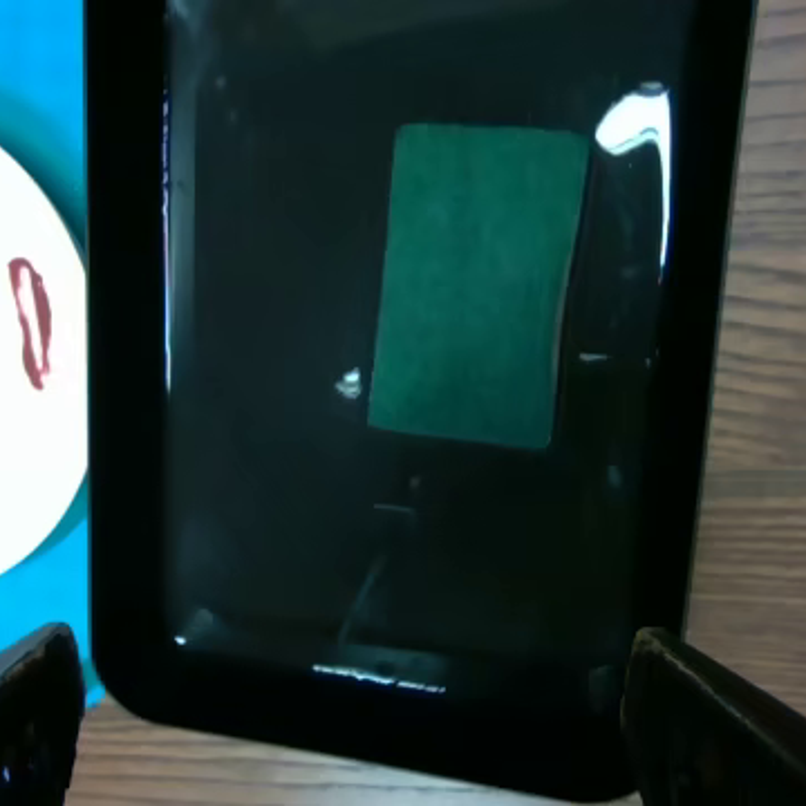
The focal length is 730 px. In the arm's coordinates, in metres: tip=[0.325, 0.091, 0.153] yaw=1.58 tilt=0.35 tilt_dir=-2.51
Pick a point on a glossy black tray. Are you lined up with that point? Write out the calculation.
Glossy black tray: pixel (379, 592)
Where the gripper would land: (446, 436)
Error right in the image ≈ -0.023 m
Error up in the image ≈ -0.059 m
Image right, in the arm's axes = (cos(yaw), sin(yaw)) = (cos(1.58), sin(1.58)) = (-0.009, 1.000)
Image up, in the arm's axes = (-sin(yaw), cos(yaw)) = (-1.000, -0.009)
Move = error right × image right + error up × image up = -0.023 × (-0.009, 1.000) + (-0.059) × (-1.000, -0.009) = (0.059, -0.022) m
Target = tip + move = (0.325, 0.091) + (0.059, -0.022) = (0.384, 0.069) m
Distance to move = √(0.059² + (-0.022)²) = 0.063 m
Lined up (within 0.02 m)? 0.063 ≥ 0.02, so no
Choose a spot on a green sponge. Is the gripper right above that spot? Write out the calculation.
Green sponge: pixel (486, 182)
Where the gripper would land: (446, 436)
Error right in the image ≈ 0.012 m
Error up in the image ≈ 0.079 m
Image right, in the arm's axes = (cos(yaw), sin(yaw)) = (cos(1.58), sin(1.58)) = (-0.009, 1.000)
Image up, in the arm's axes = (-sin(yaw), cos(yaw)) = (-1.000, -0.009)
Move = error right × image right + error up × image up = 0.012 × (-0.009, 1.000) + 0.079 × (-1.000, -0.009) = (-0.079, 0.011) m
Target = tip + move = (0.325, 0.091) + (-0.079, 0.011) = (0.246, 0.102) m
Distance to move = √((-0.079)² + 0.011²) = 0.080 m
Lined up (within 0.02 m)? 0.080 ≥ 0.02, so no
